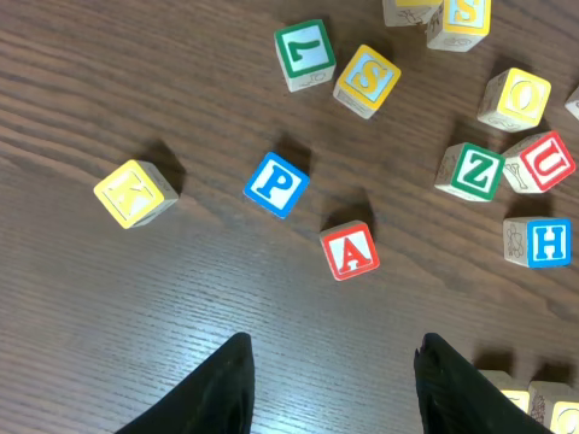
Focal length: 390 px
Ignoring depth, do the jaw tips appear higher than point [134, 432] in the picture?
yes
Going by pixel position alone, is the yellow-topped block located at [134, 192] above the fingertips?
yes
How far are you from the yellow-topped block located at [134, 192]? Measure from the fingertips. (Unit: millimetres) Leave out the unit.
182
